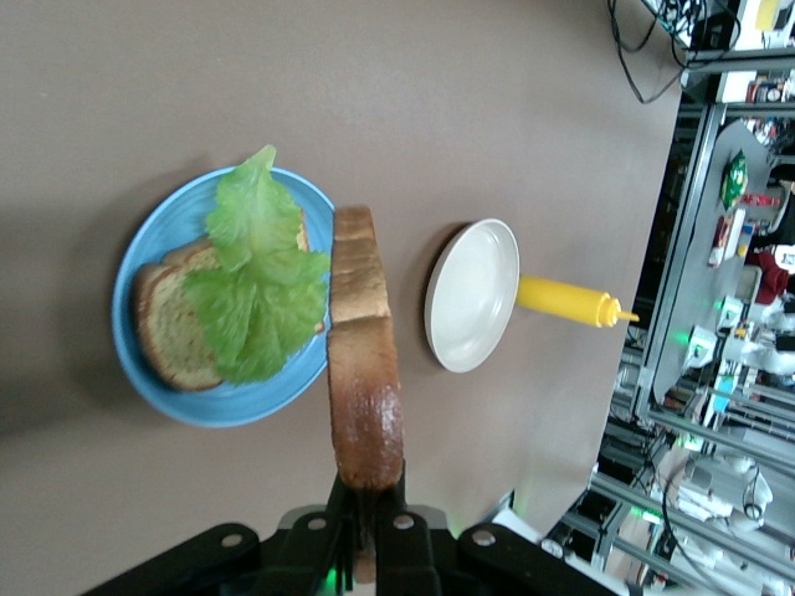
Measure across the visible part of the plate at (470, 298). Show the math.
Physical span ≈ 19.8 cm
Opposite edges: (446, 368), (495, 220)
Span in the image = √((495 - 446)² + (368 - 220)²) = 156 px
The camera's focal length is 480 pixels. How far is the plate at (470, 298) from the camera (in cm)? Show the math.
Depth = focal length · physical span / span in the image = 480 · 19.8 / 156 = 60.9 cm
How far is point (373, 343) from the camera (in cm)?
12.9
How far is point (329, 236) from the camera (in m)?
0.42
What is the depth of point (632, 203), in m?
1.12
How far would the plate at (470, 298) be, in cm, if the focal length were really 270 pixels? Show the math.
Depth = focal length · physical span / span in the image = 270 · 19.8 / 156 = 34.3 cm
